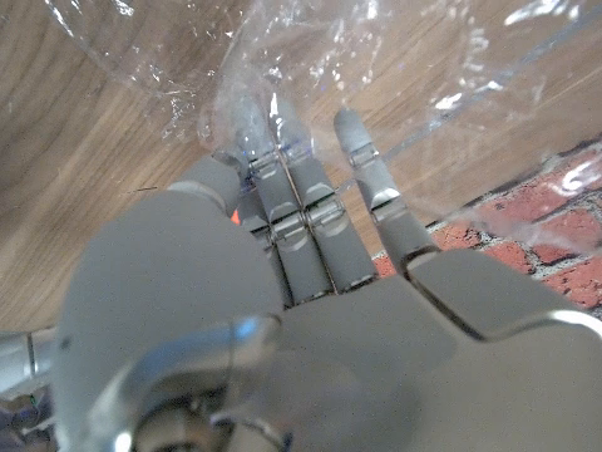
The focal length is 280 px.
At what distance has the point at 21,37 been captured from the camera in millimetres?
153

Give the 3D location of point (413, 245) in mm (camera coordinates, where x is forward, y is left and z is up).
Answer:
(96, -37, -6)

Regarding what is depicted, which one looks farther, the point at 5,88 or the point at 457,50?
the point at 457,50

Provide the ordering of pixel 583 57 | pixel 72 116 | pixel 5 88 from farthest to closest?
pixel 583 57, pixel 72 116, pixel 5 88

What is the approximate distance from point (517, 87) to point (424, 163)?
4.47 inches

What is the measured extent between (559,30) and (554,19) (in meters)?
0.018

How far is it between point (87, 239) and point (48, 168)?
0.331ft

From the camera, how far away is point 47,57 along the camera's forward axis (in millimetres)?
164

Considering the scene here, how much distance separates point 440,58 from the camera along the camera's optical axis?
0.853ft

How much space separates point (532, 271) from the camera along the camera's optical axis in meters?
0.462

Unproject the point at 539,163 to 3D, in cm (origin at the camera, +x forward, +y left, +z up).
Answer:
(49.2, -39.6, 9.4)

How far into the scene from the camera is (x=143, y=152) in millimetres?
235

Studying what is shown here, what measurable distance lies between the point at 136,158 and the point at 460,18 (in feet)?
0.950

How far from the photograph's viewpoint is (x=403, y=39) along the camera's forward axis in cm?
23.4

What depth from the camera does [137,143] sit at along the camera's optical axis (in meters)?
0.227

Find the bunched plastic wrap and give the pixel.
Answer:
[265, 63]

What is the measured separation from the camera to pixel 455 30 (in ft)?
0.798

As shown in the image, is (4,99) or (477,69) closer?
(4,99)
